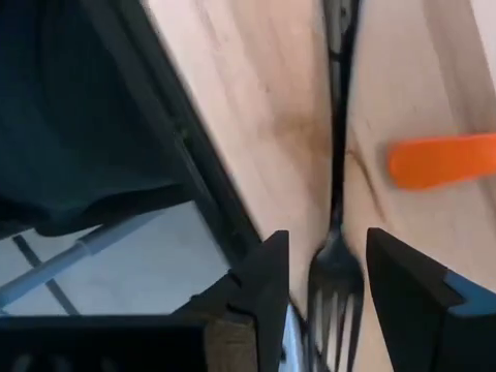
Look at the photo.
If the image were displayed upside down on a monitor, which of the fork seen at x=335, y=269 or the orange handle seen at x=431, y=161 would a viewer see further down the screen?
=> The orange handle
For the orange handle seen at x=431, y=161 to come late in a sideways sweep across the picture, which side should the sweep start on, left or right?
=> Left
If the robot pushed the fork seen at x=335, y=269 sideways toward the orange handle seen at x=431, y=161, would it push to the left or right, as seen by the camera?
=> Right
